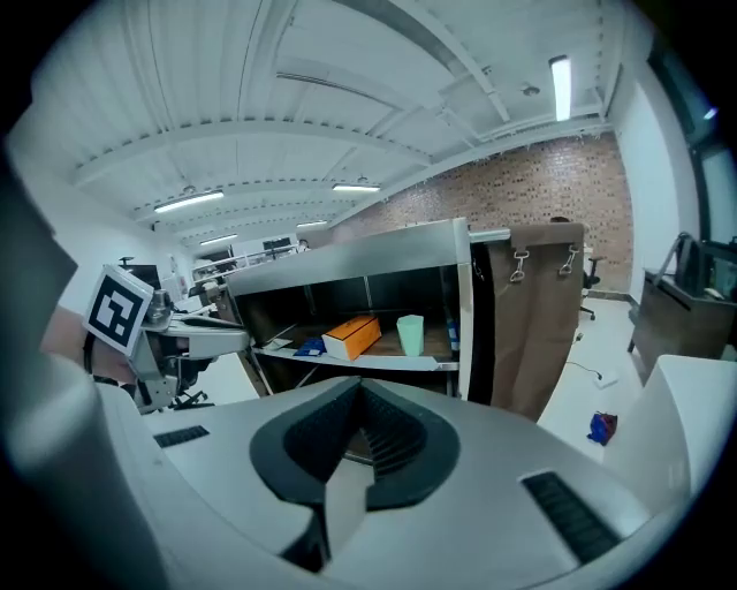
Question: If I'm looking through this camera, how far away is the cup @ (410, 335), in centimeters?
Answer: 40.7

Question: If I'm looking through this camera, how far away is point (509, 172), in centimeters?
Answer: 208.9

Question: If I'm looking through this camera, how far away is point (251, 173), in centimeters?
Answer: 233.9

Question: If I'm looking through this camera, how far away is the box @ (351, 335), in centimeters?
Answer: 44.9

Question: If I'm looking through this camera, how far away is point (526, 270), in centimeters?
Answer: 26.5

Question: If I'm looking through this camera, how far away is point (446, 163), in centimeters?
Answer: 283.4

